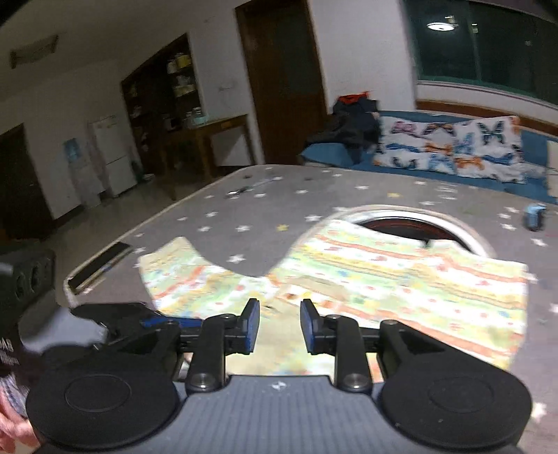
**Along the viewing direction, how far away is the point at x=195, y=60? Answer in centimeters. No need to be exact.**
258 centimeters or so.

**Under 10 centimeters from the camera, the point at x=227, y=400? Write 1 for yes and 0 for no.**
1

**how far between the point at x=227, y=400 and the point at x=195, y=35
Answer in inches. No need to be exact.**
~143 inches

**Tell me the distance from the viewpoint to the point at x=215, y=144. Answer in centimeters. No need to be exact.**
It's about 313 centimeters away.

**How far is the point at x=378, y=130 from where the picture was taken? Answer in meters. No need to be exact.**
Estimated at 1.71 meters.

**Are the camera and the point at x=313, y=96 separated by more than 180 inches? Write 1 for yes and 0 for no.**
0

